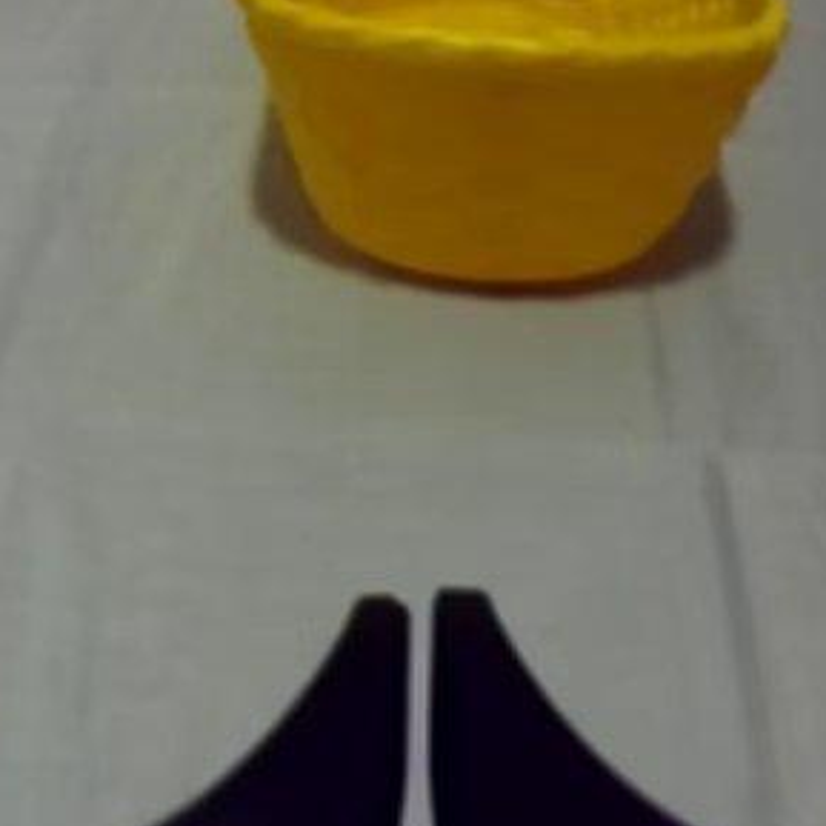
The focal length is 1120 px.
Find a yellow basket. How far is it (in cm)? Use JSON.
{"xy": [475, 44], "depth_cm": 29.4}
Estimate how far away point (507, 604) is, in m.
0.304
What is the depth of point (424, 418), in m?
0.343
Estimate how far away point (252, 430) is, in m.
0.333
